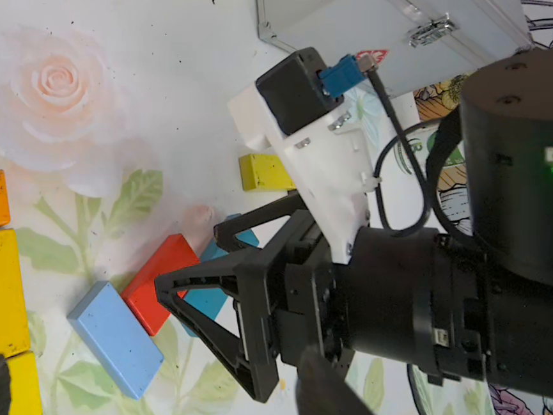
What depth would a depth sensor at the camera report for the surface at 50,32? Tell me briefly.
Maybe 25.4 centimetres.

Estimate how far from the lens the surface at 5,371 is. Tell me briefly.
Somewhere near 8.3 centimetres.

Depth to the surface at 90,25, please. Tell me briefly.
Approximately 27.9 centimetres.

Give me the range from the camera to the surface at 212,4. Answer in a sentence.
I'd estimate 39.2 centimetres.

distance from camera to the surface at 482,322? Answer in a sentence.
It's roughly 21.2 centimetres from the lens.

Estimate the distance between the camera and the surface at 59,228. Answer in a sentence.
It's 24.3 centimetres away.

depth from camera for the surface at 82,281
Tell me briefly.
25.1 centimetres.

